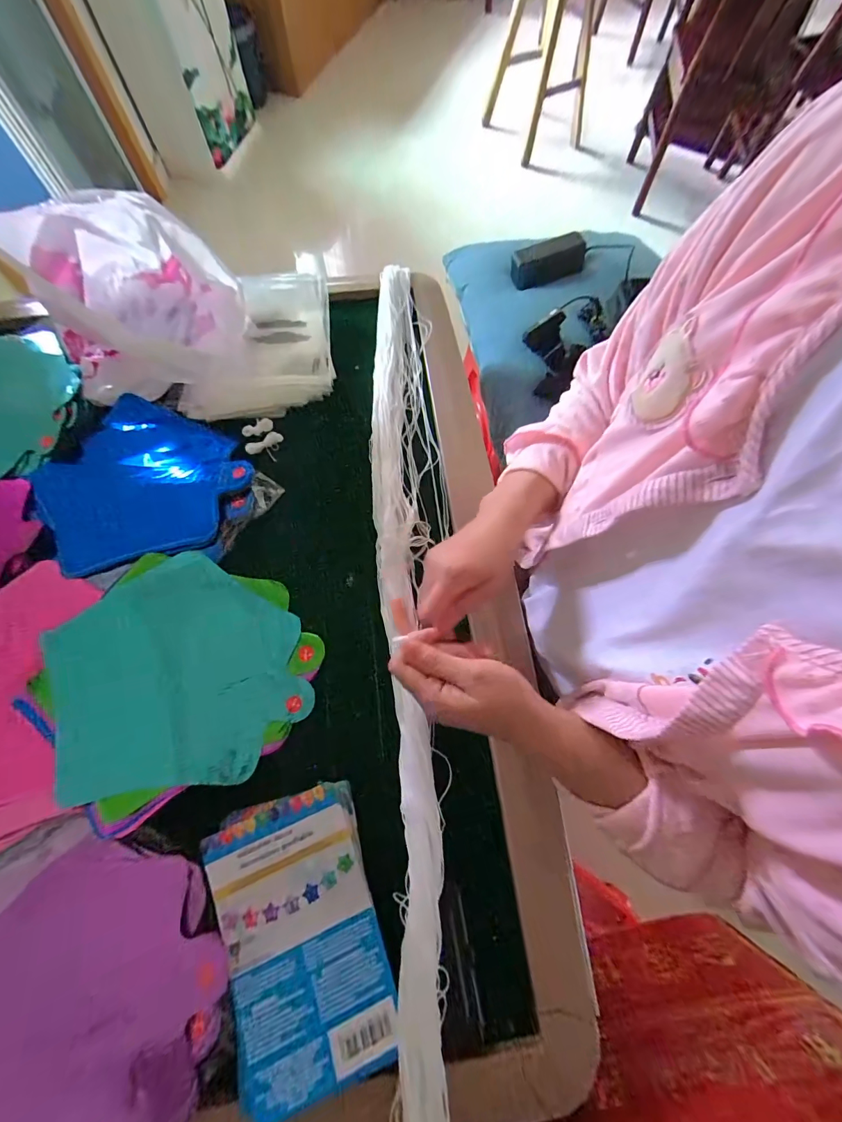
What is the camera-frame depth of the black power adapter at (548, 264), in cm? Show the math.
Edges: (510, 271), (586, 249)
True span across the line of sight ≈ 14.9 cm
Span in the image = √((586 - 510)² + (271 - 249)²) = 79 px
Focal length ≈ 390 px
Distance = focal length × true span / span in the image = 390 × 14.9 / 79 = 73.6 cm
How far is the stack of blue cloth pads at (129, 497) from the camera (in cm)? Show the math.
Edges: (65, 574), (227, 436)
True span across the line of sight ≈ 24.9 cm
Span in the image = √((227 - 65)² + (574 - 436)²) = 213 px
Distance = focal length × true span / span in the image = 390 × 24.9 / 213 = 45.6 cm
